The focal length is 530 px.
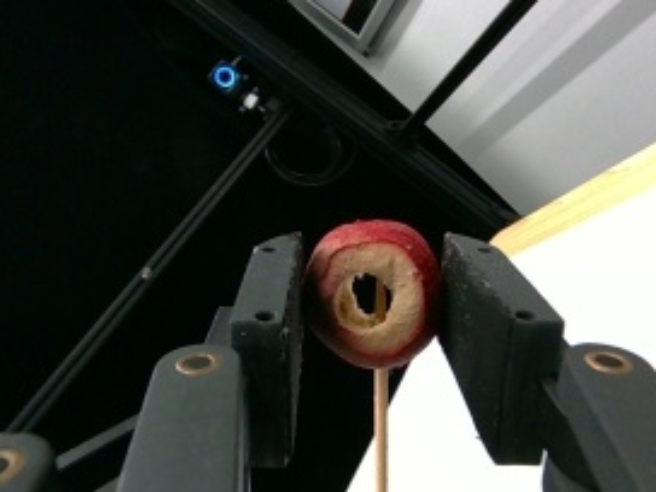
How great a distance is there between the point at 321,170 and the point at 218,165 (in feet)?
0.99

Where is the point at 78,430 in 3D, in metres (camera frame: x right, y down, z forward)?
(-0.515, 0.381, 1.081)

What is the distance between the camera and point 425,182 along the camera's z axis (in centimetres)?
145.7

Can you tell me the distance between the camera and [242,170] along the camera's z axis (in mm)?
1376

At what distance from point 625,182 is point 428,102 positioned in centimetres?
91.6

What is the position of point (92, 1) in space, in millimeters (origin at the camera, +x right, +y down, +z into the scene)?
(-609, -635, 1353)

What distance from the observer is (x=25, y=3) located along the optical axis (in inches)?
50.38

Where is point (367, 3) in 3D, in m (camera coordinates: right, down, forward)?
(0.111, -0.676, 1.455)

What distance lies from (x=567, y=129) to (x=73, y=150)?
4.256ft

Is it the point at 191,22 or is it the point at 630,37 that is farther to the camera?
the point at 191,22

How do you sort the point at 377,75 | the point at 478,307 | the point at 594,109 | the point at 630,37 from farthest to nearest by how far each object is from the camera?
the point at 377,75 > the point at 594,109 > the point at 630,37 > the point at 478,307

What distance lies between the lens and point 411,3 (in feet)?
4.64

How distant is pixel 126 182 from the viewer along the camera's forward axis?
126.4 cm

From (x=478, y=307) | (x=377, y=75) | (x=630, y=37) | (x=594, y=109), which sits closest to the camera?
(x=478, y=307)

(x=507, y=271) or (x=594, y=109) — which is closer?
(x=507, y=271)

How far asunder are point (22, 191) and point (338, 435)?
931 mm

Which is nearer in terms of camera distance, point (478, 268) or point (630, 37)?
point (478, 268)

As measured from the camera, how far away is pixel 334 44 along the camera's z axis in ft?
4.77

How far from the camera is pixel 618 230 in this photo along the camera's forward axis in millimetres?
384

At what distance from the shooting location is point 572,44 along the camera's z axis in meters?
1.32

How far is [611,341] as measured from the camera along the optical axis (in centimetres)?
31.2

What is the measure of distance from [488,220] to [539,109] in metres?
0.34

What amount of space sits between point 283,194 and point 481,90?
65.4cm
